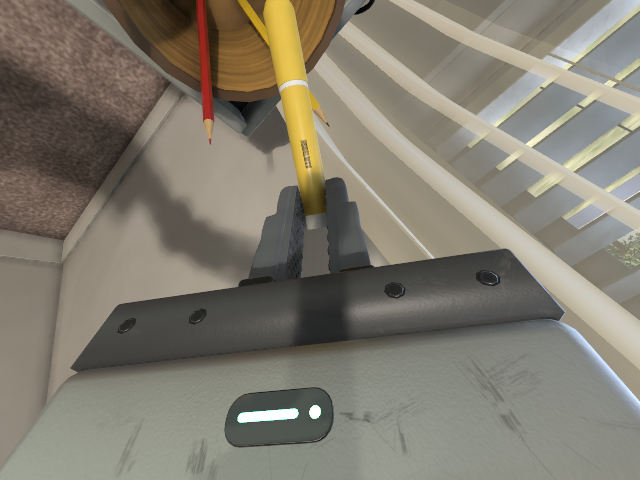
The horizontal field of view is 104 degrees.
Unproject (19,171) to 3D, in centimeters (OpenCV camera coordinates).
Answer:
(-108.3, -24.7, 91.0)

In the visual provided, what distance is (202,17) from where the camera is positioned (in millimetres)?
228

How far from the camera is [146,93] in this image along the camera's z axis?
0.899 metres

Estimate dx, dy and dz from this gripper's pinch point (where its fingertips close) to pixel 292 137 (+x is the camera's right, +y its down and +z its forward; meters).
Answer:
(-0.012, -0.031, -0.010)

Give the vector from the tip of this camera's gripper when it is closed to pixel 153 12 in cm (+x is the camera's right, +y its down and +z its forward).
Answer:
(-13.3, -16.0, 5.6)

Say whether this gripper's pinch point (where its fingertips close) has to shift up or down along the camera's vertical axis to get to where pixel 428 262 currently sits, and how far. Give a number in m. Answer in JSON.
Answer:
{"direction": "down", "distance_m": 0.031}

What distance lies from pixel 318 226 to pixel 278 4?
4.54 inches

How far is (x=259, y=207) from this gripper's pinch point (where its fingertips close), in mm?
350

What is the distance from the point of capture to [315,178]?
0.465 feet

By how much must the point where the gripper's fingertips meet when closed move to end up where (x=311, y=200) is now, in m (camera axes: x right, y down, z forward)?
(-0.002, 0.003, -0.007)

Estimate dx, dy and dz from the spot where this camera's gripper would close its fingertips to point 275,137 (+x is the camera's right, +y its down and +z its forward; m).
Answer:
(-0.086, -0.180, 0.357)

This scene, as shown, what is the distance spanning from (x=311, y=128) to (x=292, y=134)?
11mm

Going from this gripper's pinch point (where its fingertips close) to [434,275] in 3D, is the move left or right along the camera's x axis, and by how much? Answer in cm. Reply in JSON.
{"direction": "right", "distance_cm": 3.0}

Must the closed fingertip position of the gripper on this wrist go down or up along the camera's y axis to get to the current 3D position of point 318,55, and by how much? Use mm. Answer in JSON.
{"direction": "up", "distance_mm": 151}

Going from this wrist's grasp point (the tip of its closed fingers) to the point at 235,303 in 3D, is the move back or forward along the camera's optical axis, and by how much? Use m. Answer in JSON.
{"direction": "back", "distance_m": 0.084}

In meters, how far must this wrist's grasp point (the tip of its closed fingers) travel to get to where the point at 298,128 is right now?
0.038

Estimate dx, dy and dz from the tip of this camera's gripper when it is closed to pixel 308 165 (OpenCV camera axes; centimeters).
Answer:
(-0.3, -1.6, -1.0)

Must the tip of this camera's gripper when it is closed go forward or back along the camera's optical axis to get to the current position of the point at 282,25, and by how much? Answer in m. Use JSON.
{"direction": "back", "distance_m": 0.021}

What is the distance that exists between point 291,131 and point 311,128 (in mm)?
11

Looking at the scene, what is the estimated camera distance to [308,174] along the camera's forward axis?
0.141m
